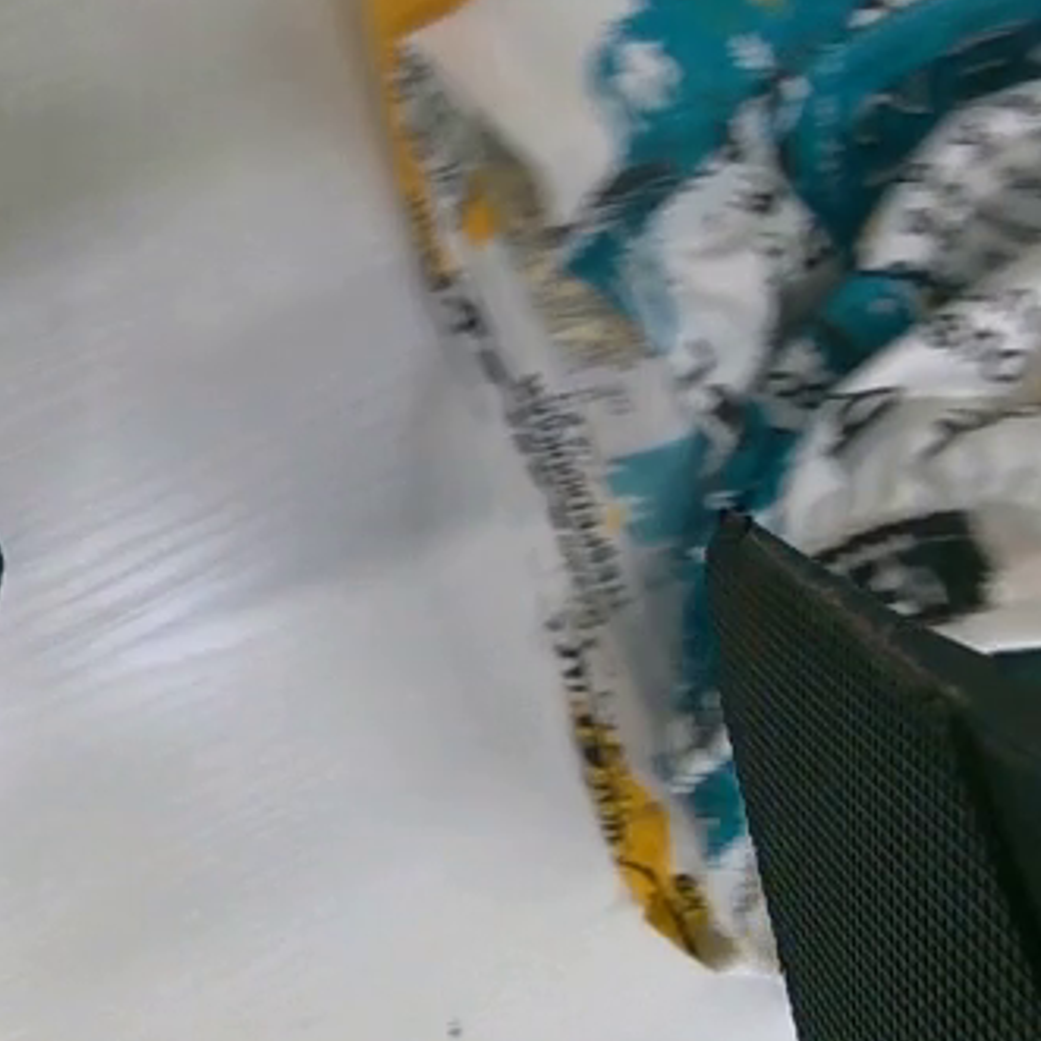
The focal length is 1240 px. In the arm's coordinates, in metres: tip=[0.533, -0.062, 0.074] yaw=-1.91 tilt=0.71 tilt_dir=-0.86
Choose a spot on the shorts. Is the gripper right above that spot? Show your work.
Shorts: pixel (897, 165)
Where the gripper would land: (220, 405)
Error right in the picture ≈ 0.110 m
Error up in the picture ≈ 0.038 m
Picture right, in the arm's axes = (cos(yaw), sin(yaw)) = (cos(-1.91), sin(-1.91)) = (-0.333, -0.943)
Picture up, in the arm's axes = (-sin(yaw), cos(yaw)) = (0.943, -0.333)
Move = error right * picture right + error up * picture up = 0.110 * (-0.333, -0.943) + 0.038 * (0.943, -0.333) = (-0.001, -0.116) m
Target = tip + move = (0.533, -0.062) + (-0.001, -0.116) = (0.532, -0.178) m
Length of the move = sqrt((-0.001)^2 + (-0.116)^2) = 0.116 m
Lined up (within 0.02 m)? 0.116 >= 0.02, so no
